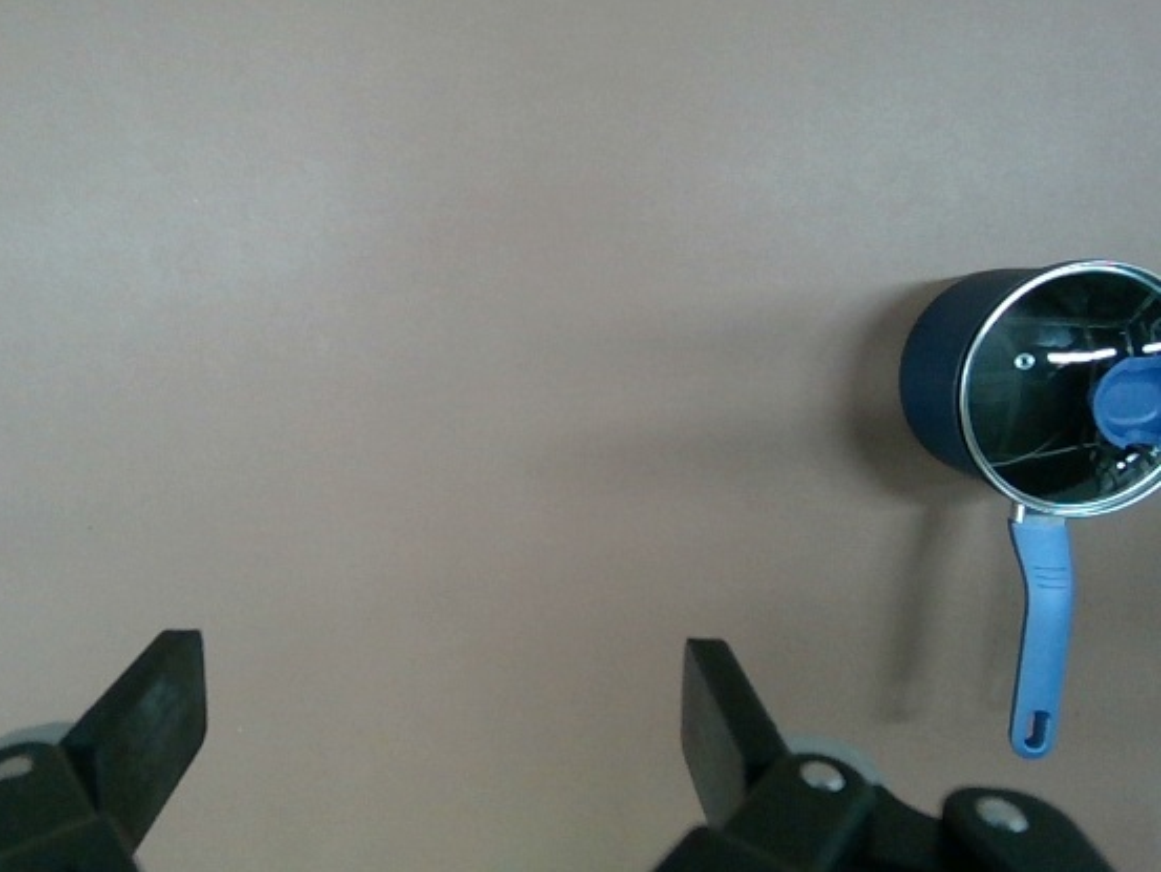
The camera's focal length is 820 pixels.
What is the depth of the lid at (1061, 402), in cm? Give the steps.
Real size ~ 16.8 cm
Opposite edges: (1061, 267), (1061, 513)
Size in the image = 513 - 267 = 246 px
Depth = focal length * real size / size in the image = 820 * 16.8 / 246 = 56.0 cm
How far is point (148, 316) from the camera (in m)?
0.594
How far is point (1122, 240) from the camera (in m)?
0.613
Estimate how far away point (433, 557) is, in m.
0.625
